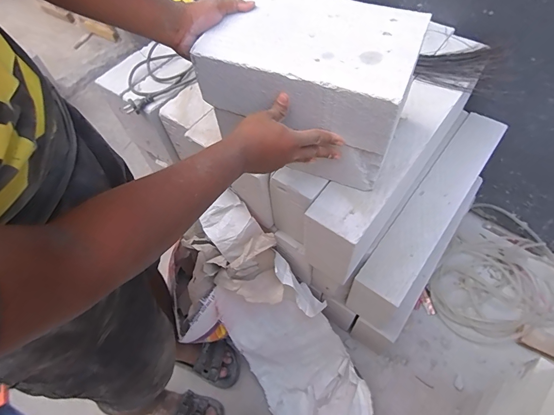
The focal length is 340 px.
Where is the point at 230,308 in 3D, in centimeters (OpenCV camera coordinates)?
(-11.5, 24.9, 83.2)

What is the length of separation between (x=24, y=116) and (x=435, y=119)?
25.19 inches

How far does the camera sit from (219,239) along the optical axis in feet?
2.58

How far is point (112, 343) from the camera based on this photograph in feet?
1.51

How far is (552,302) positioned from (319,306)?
706 mm

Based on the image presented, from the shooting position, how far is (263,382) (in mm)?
903

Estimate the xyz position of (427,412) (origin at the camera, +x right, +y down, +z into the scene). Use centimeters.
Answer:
(39.5, 54.0, 89.1)

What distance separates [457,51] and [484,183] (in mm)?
477

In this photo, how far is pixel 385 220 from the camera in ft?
2.48

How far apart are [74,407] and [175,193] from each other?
0.99 metres

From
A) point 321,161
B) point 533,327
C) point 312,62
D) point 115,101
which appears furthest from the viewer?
point 533,327

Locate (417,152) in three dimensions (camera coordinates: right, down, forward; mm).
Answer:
(253, -99, 607)

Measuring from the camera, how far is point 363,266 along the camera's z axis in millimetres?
708

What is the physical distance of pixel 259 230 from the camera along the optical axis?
2.456ft

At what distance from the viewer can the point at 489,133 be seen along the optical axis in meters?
0.89

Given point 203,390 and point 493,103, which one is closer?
point 493,103

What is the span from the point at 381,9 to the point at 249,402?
0.99 metres

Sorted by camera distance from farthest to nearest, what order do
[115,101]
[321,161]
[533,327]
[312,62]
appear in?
1. [533,327]
2. [115,101]
3. [321,161]
4. [312,62]

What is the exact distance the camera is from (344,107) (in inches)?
17.53

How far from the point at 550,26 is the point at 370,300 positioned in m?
0.66

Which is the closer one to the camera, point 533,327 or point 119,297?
point 119,297

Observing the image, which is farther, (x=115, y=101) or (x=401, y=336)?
(x=401, y=336)

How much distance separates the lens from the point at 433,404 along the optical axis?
896 mm
